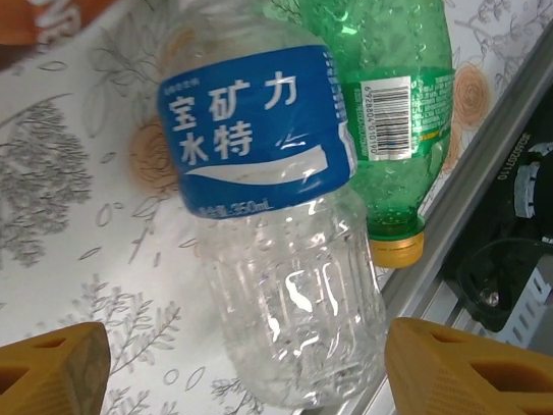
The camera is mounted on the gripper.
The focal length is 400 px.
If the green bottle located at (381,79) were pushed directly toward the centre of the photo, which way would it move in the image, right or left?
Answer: left
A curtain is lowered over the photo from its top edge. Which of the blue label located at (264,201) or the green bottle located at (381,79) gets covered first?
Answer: the green bottle
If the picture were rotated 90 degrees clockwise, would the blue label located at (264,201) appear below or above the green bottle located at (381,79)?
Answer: above
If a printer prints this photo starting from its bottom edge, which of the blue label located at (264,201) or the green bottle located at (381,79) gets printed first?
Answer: the blue label
